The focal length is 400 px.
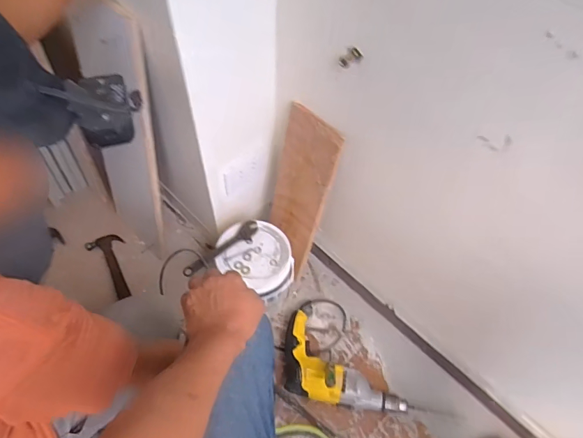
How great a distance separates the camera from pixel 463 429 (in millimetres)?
926

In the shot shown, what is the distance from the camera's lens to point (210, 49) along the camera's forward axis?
662 millimetres

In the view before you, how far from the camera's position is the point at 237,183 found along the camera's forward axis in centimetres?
93.4

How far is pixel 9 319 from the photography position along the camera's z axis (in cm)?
40.7

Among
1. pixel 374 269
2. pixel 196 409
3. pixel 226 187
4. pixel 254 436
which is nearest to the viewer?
pixel 196 409

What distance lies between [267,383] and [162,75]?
53.9 centimetres

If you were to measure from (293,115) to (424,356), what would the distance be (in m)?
0.647

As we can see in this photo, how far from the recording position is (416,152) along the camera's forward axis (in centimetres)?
82.9

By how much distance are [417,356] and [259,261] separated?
454mm

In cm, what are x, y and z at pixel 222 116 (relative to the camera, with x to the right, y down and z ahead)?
(-13.3, -19.7, 77.7)

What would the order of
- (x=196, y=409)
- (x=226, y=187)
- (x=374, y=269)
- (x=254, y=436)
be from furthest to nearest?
(x=374, y=269), (x=226, y=187), (x=254, y=436), (x=196, y=409)

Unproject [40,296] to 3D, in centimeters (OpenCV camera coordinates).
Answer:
(-28.3, 8.8, 45.4)

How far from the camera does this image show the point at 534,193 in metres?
0.728

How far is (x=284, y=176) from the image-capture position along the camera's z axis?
3.012 feet

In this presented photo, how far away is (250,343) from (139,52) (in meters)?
0.513

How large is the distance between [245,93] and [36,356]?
55.9cm

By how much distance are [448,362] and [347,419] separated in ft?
0.880

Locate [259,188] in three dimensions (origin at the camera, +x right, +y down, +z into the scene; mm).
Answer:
(-82, -78, 1040)

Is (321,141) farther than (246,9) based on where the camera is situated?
Yes

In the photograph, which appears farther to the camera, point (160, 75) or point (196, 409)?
point (160, 75)

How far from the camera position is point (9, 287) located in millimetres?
430

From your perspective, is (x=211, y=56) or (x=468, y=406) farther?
(x=468, y=406)

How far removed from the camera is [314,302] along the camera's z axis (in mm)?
1065
